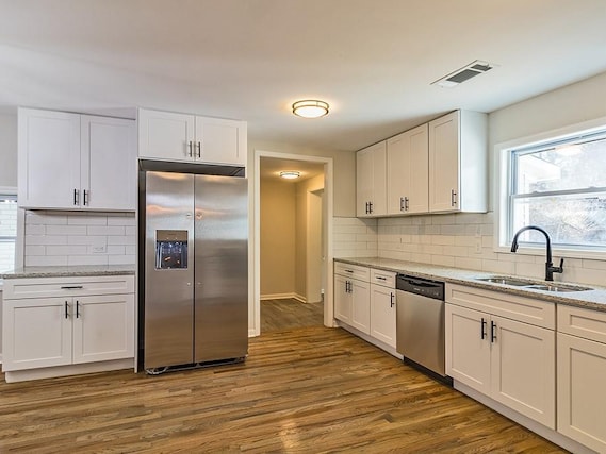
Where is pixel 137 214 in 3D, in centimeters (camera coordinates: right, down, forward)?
(-150, -12, 334)

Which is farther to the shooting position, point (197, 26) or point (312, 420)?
point (312, 420)

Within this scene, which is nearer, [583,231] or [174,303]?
[583,231]

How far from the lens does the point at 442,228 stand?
3.83 metres

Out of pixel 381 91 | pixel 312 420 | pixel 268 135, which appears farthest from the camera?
pixel 268 135

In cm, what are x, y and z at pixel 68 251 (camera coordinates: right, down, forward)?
(-235, 25, 369)

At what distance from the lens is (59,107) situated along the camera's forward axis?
130 inches

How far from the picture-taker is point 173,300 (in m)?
3.26

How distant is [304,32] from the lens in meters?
2.03

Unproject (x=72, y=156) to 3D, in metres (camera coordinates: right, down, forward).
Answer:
(-2.16, -0.66, 3.46)

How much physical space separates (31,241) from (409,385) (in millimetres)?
3750

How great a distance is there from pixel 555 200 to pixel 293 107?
7.44ft

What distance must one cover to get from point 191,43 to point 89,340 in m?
2.63

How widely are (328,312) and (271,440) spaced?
8.68ft

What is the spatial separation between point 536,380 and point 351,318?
2292mm

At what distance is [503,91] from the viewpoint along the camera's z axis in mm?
2835

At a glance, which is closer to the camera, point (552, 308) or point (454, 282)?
point (552, 308)

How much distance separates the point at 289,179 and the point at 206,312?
143 inches

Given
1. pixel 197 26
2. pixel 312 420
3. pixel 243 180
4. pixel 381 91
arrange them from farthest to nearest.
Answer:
pixel 243 180 > pixel 381 91 > pixel 312 420 > pixel 197 26

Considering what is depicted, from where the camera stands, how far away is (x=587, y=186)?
104 inches

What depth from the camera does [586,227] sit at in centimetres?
264

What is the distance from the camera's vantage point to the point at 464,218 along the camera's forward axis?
357cm

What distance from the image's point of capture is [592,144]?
2.61 metres
